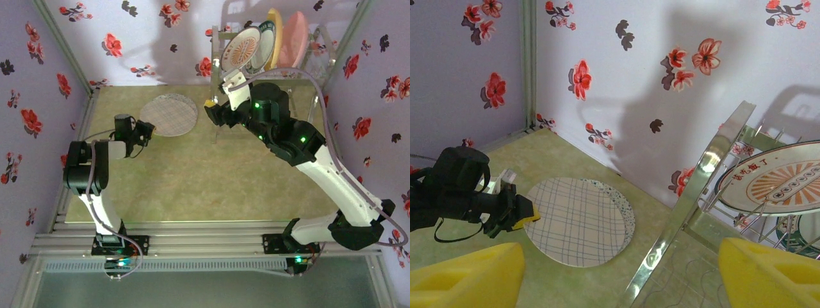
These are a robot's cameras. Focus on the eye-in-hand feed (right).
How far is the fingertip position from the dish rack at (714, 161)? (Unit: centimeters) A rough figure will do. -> About 20 centimeters.
